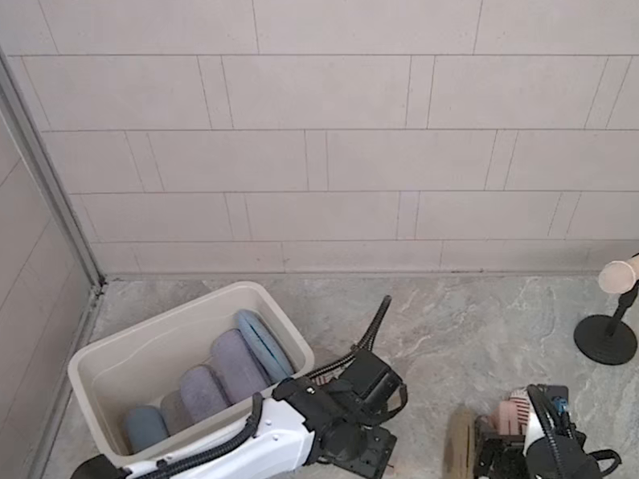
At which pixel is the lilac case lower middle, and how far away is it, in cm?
(201, 393), 95.2 cm
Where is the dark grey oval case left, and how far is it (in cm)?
(175, 411), 97.3 cm
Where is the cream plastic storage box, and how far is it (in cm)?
(134, 367), 91.5 cm
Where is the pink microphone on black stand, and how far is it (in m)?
(602, 338), 1.104 m
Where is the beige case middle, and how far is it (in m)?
(460, 478), 0.879 m
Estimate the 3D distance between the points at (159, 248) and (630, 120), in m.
0.91
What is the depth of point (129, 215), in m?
1.15
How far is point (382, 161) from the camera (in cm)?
106.1
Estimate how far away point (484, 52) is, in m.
0.92
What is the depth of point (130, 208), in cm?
113.6
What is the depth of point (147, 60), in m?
0.92
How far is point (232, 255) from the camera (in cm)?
122.3
